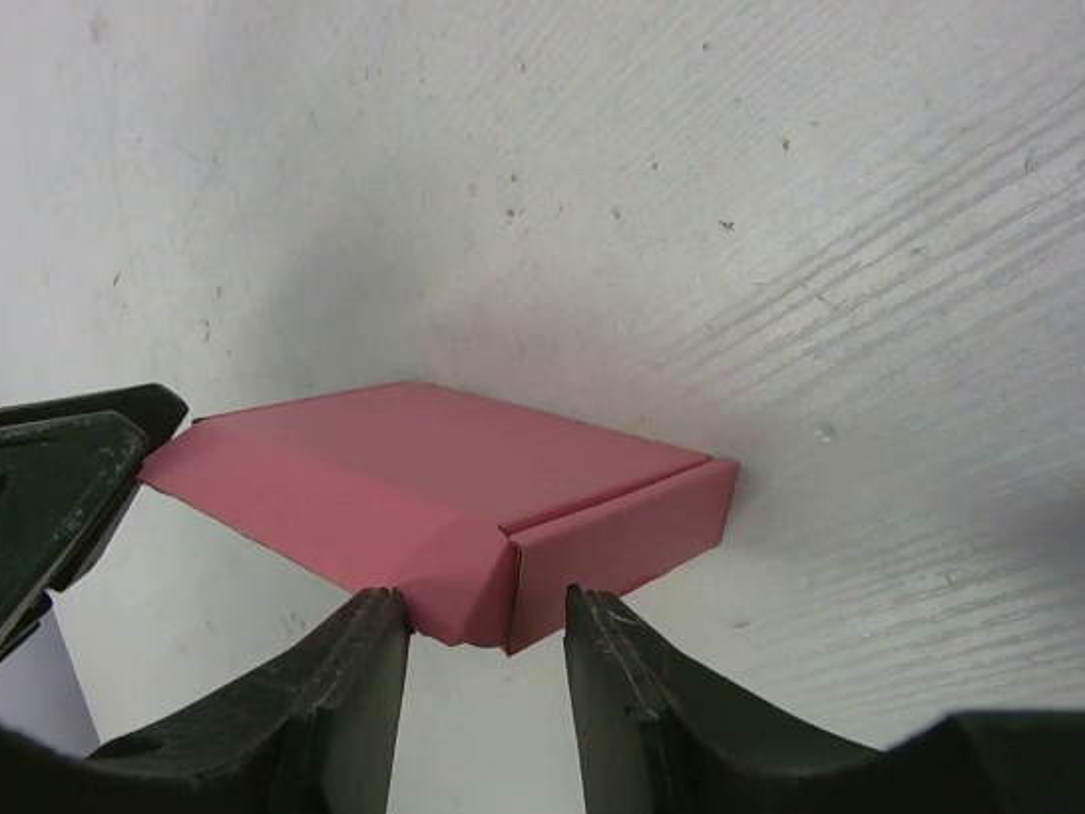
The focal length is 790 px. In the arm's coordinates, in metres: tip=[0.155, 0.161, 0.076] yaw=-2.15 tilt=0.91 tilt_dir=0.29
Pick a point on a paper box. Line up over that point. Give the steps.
Paper box: at (470, 502)
Going straight down, the gripper lands at: (476, 573)
Offset right in the picture ≈ -0.007 m
Offset up in the picture ≈ 0.011 m
Picture right, in the arm's axes = (cos(yaw), sin(yaw)) = (cos(-2.15), sin(-2.15)) = (-0.547, -0.837)
Picture up, in the arm's axes = (-sin(yaw), cos(yaw)) = (0.837, -0.547)
Move = offset right × picture right + offset up × picture up = -0.007 × (-0.547, -0.837) + 0.011 × (0.837, -0.547) = (0.013, 0.000) m
New position = tip + move = (0.155, 0.161) + (0.013, 0.000) = (0.168, 0.161) m
Distance to move = √(0.013² + 0.000²) = 0.013 m
Lined up to begin with (within 0.02 m)? 0.013 < 0.02, so yes
